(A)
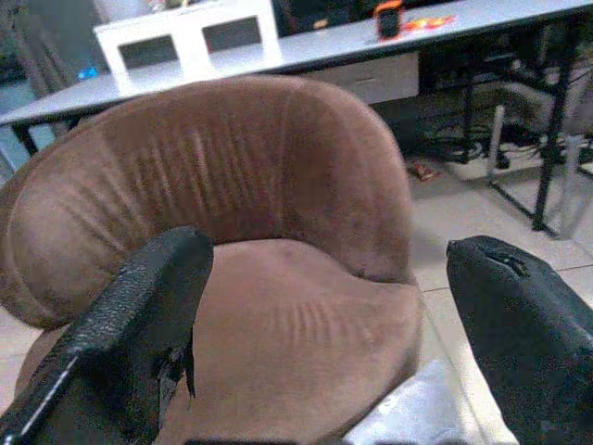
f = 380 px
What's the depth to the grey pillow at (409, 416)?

0.502 m

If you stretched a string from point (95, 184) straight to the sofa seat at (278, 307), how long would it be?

0.487 m

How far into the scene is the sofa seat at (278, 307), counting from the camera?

0.672 m

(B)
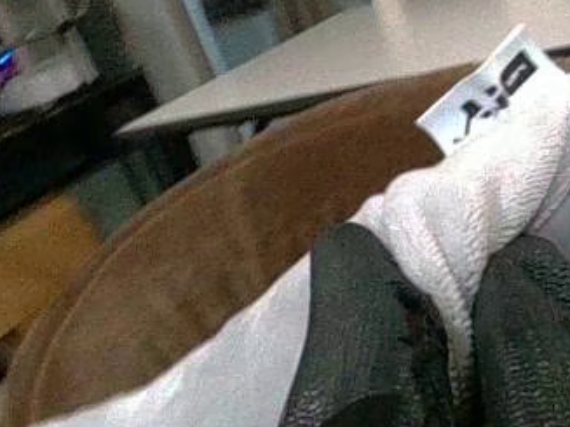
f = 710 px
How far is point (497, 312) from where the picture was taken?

0.073 m

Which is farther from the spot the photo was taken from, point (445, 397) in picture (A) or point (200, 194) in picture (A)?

point (200, 194) in picture (A)

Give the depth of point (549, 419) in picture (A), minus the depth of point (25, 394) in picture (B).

-0.675 m

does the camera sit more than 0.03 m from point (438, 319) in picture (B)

yes

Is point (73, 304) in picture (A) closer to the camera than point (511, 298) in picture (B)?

no

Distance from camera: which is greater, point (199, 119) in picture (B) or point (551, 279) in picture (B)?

point (199, 119) in picture (B)

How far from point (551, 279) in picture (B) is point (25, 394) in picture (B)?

0.742 m

